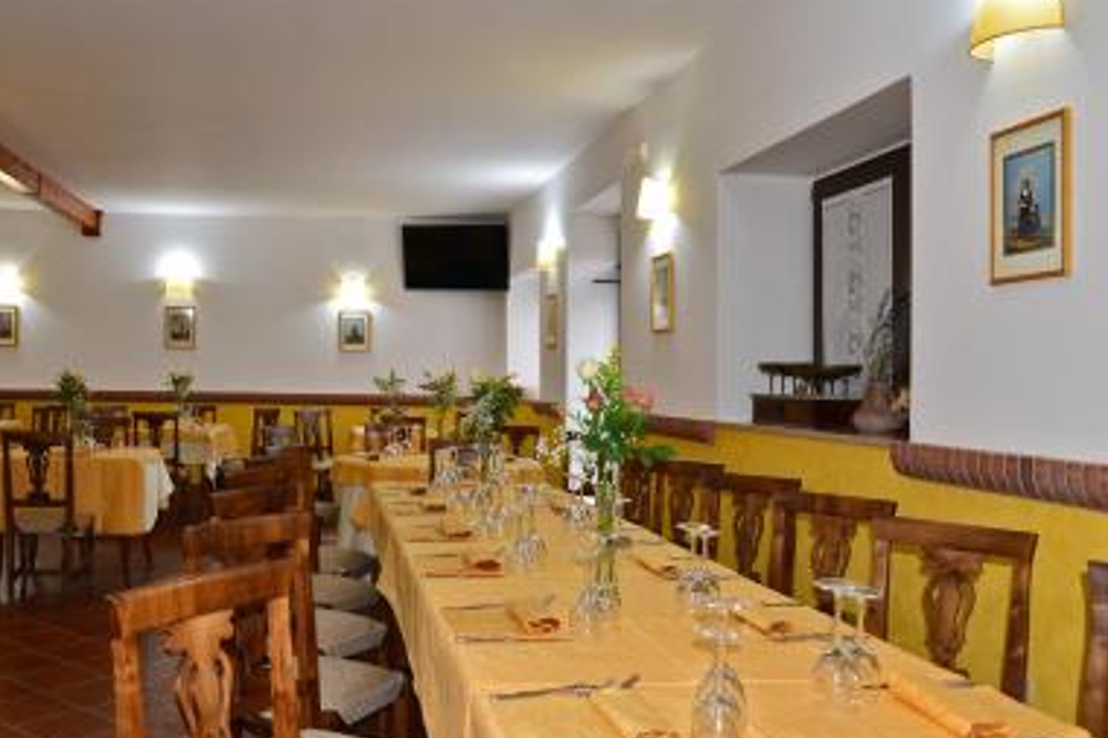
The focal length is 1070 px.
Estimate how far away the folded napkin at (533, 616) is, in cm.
230.7
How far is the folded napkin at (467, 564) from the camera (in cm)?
301.8
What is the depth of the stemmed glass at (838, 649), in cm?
184.5
